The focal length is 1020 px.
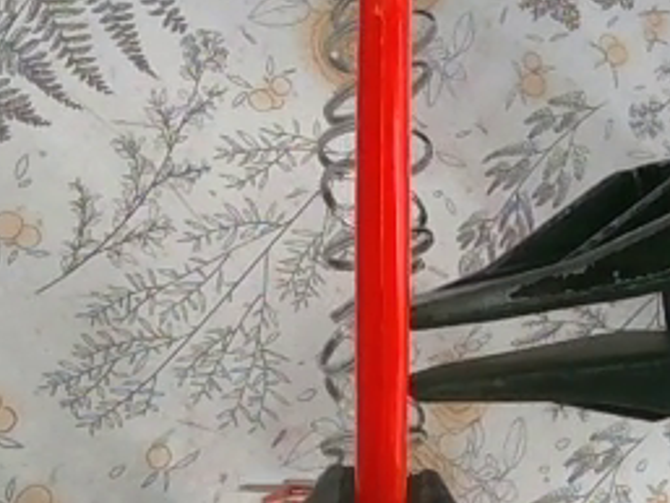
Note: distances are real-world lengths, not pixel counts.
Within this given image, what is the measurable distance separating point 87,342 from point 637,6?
0.942ft

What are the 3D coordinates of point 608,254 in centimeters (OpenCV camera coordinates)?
(5.3, 0.1, 19.3)

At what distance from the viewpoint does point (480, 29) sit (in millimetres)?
435

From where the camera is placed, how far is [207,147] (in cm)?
38.3

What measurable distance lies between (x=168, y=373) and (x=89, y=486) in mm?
46

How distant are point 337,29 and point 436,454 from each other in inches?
6.78

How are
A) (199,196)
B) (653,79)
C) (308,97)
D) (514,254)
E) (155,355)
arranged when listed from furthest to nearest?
(653,79), (308,97), (199,196), (155,355), (514,254)

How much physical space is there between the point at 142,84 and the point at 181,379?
110 mm

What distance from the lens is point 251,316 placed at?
36.8cm

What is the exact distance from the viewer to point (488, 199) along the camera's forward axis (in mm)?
412

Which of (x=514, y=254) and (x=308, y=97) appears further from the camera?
(x=308, y=97)

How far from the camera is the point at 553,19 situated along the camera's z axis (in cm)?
44.8

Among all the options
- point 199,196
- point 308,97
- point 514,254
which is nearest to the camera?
point 514,254

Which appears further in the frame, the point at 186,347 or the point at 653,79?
the point at 653,79

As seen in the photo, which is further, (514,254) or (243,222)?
(243,222)

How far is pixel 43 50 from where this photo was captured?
1.233 ft

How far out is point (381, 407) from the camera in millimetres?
118

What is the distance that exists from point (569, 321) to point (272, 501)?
13.4 cm

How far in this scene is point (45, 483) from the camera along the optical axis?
1.086 ft

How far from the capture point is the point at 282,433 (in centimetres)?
35.8

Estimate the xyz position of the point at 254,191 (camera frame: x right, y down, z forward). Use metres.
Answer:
(-0.029, -0.021, 0.384)

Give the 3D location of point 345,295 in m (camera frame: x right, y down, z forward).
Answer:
(0.004, 0.017, 0.381)

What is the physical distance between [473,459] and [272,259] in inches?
4.18
